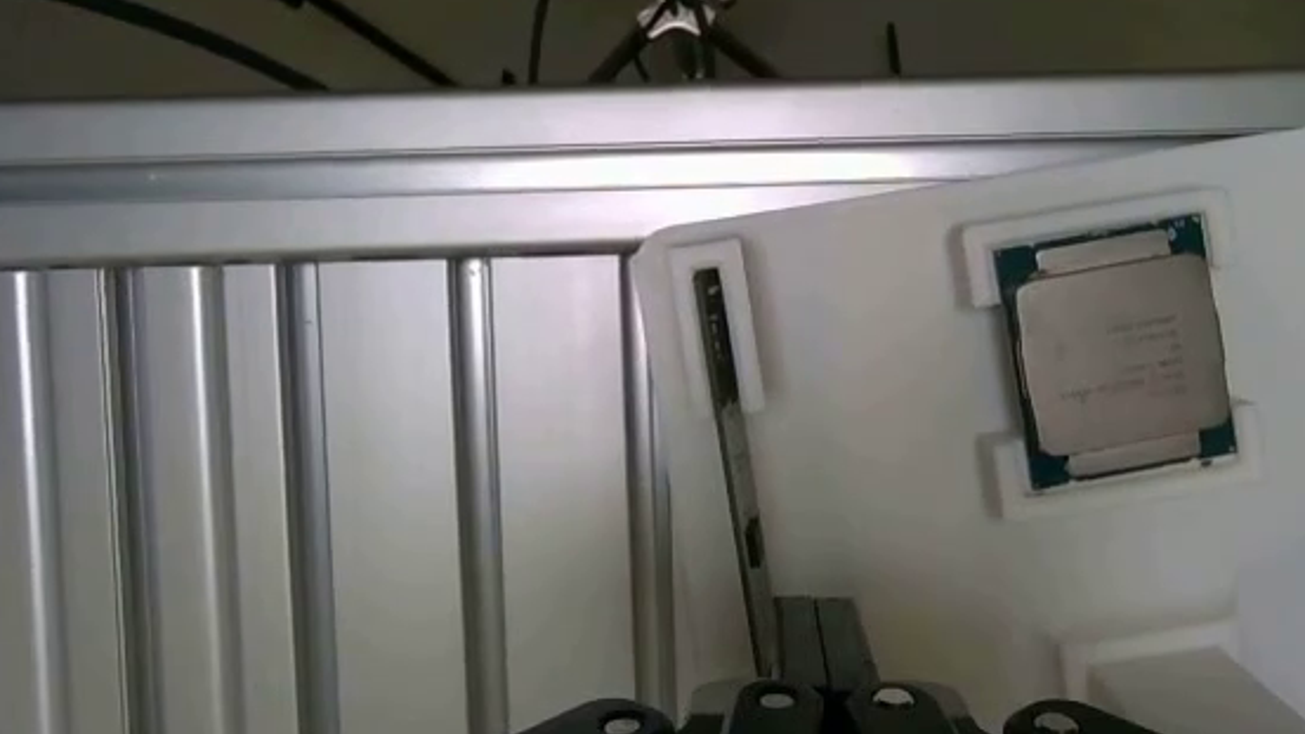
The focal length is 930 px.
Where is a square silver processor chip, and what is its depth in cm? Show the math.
Pixel: (1122, 355)
Opposite edges: (1026, 377), (1220, 349)
Apparent size = sqrt((1220 - 1026)^2 + (377 - 349)^2) = 196 px
True size ≈ 4.1 cm
Distance = focal length * true size / apparent size = 930 * 4.1 / 196 = 19.5 cm
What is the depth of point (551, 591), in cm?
21.4
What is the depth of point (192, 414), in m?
0.211
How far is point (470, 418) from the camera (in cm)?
21.3
